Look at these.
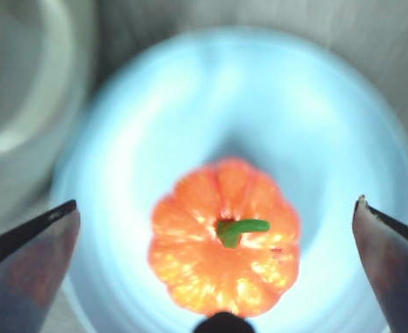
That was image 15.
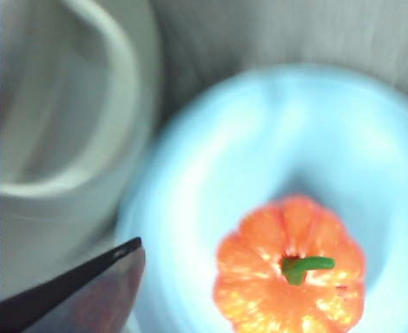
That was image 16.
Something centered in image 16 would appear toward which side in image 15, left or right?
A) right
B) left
B)
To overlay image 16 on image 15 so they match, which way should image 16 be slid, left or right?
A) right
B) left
B)
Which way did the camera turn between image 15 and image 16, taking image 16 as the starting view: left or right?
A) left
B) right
B)
